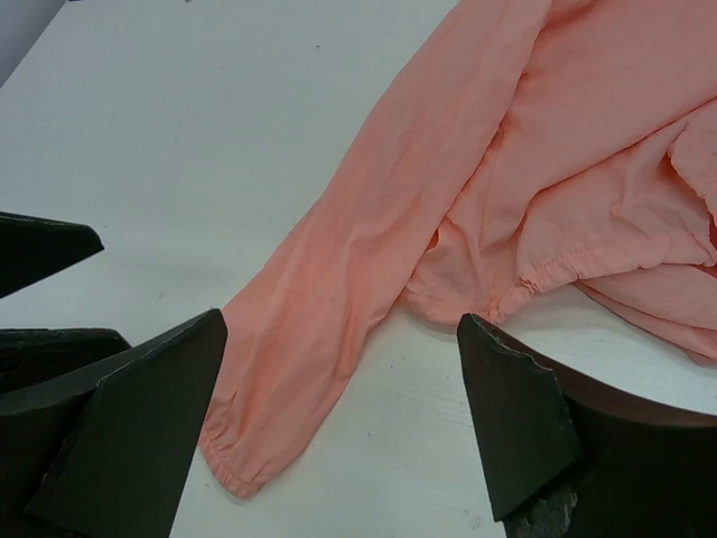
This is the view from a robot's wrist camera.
Would the claim 'the jacket seen at x=583, y=135 sits to the left of the sleeve seen at x=359, y=270 from the camera's view' be accurate?
no
Knock the sleeve seen at x=359, y=270 into the jacket seen at x=583, y=135: which way does the jacket seen at x=583, y=135 go on camera, right or left?
right
